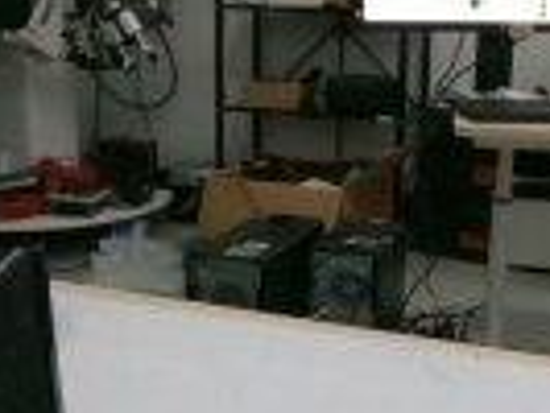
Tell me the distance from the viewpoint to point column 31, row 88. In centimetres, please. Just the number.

313.9

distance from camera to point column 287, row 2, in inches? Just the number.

124.0

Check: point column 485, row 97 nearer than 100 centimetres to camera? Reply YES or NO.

NO

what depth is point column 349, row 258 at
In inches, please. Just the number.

72.0

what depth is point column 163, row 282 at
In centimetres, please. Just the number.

270.7

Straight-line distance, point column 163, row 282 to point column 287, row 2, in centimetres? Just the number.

110.1

